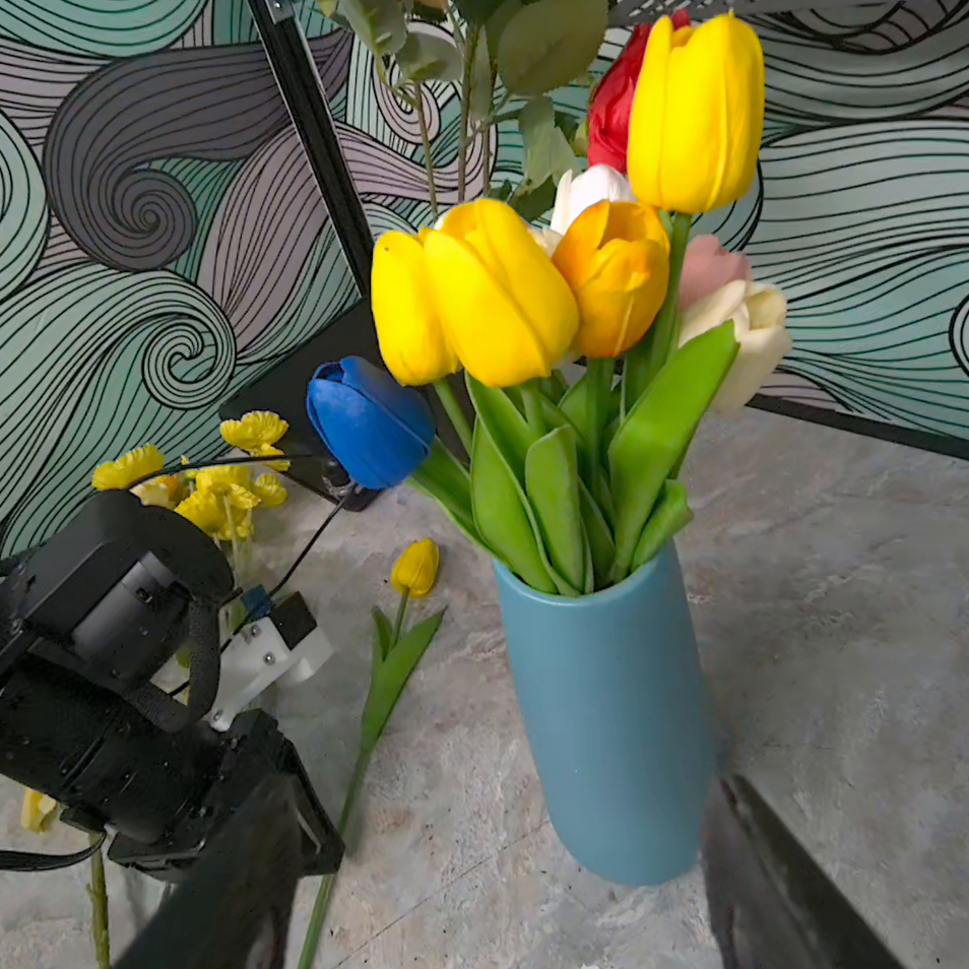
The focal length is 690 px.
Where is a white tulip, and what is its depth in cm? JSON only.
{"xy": [741, 303], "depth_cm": 19.5}
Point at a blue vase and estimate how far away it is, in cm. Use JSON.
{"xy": [606, 650], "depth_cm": 26.4}
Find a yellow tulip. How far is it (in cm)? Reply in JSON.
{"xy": [701, 79], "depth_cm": 16.5}
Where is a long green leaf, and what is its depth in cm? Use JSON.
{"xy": [647, 447], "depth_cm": 20.9}
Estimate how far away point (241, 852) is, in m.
0.078
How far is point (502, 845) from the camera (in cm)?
40.7
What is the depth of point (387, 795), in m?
0.446
